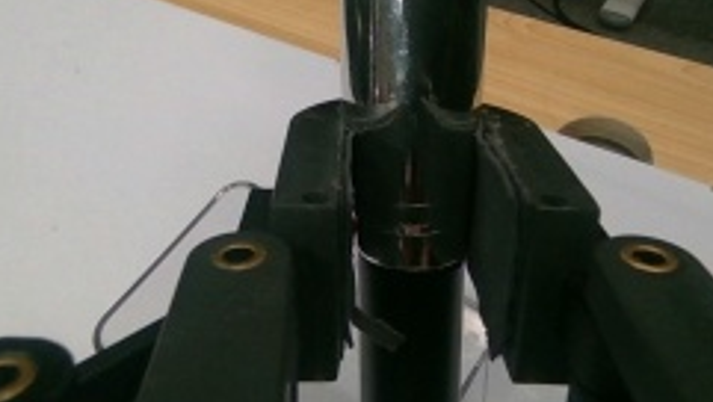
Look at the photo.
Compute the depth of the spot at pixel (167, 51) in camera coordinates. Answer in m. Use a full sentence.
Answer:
Looking through the camera, the spot at pixel (167, 51) is about 0.389 m away.
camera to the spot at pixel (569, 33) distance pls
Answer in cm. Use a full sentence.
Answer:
The distance between the lens and the spot at pixel (569, 33) is 38.5 cm.
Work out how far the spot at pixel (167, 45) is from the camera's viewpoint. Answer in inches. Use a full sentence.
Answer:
The spot at pixel (167, 45) appears at a camera distance of 15.4 in.
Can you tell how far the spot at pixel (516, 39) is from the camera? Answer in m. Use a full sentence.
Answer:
Looking through the camera, the spot at pixel (516, 39) is about 0.387 m away.
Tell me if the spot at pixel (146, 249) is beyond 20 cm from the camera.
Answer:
Yes.
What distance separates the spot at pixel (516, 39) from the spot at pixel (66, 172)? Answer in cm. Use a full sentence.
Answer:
The estimated distance from the spot at pixel (66, 172) to the spot at pixel (516, 39) is 27.0 cm.
